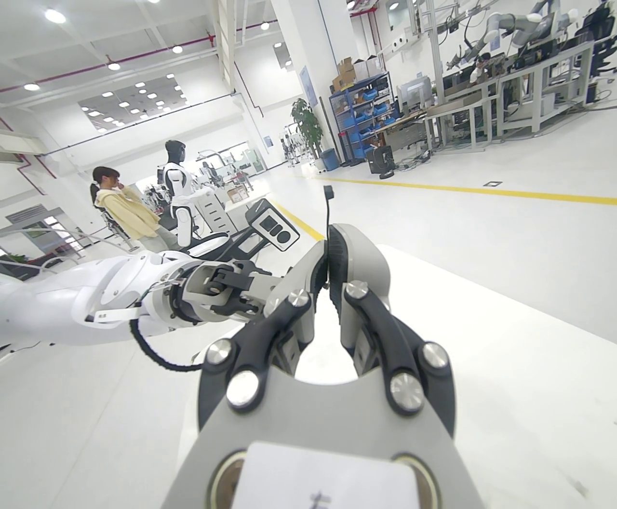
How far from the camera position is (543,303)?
100.5cm

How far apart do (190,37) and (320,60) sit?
157.40 inches

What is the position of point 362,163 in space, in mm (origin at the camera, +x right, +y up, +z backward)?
(788, 1662, -4783)

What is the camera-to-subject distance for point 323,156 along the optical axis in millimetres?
5181

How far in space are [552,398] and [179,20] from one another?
763.2 cm

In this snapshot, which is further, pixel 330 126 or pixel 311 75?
pixel 330 126

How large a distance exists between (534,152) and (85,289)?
3516 millimetres

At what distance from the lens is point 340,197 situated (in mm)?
3432

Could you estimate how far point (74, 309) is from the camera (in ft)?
0.80

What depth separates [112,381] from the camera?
166.5 centimetres

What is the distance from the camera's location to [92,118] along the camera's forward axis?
5079mm

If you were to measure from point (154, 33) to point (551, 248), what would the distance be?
7.62m

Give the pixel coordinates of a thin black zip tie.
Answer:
(328, 207)

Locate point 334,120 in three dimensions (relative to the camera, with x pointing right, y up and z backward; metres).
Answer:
(0.157, 2.501, -4.555)

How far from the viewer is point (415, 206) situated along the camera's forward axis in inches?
90.23

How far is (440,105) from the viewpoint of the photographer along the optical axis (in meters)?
3.27

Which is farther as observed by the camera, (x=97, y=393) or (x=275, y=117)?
(x=275, y=117)

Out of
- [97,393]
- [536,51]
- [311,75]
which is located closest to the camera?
[97,393]
